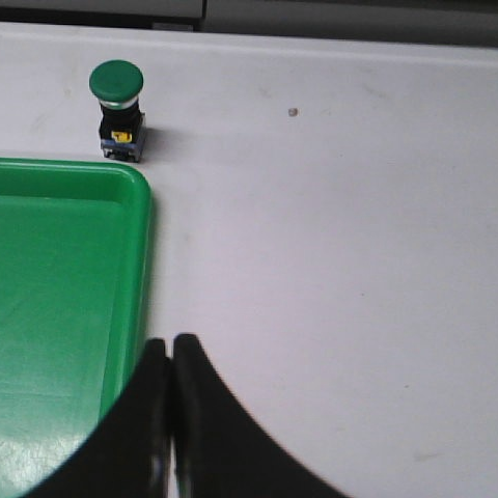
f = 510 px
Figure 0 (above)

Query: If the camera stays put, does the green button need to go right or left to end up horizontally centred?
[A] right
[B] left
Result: A
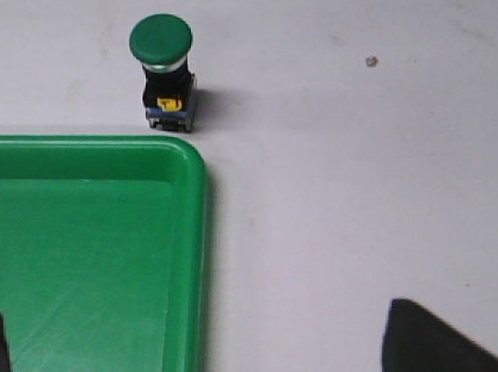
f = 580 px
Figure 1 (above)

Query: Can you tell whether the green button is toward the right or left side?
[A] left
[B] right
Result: A
